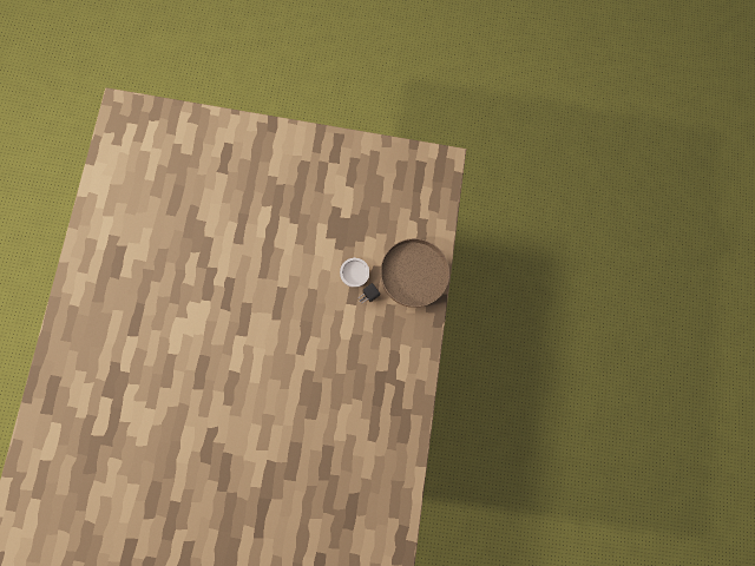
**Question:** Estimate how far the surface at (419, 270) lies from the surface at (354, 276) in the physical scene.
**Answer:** 142 mm

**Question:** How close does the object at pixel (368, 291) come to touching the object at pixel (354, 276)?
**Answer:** 10 mm

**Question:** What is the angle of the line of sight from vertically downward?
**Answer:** 10°

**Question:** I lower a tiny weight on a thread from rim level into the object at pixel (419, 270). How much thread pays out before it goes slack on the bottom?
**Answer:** 22 mm

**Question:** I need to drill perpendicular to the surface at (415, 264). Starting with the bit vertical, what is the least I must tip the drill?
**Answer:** 0°

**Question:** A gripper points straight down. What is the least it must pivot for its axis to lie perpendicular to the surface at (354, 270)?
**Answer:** 0°

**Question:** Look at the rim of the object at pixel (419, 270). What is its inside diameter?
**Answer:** 145 mm

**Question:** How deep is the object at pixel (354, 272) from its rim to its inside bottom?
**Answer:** 12 mm

